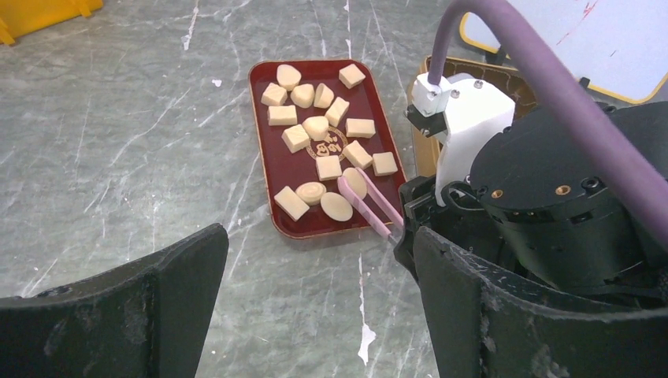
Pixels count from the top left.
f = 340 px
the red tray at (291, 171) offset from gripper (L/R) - 4.6 centimeters left
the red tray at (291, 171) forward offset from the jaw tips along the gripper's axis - 19.4 centimeters
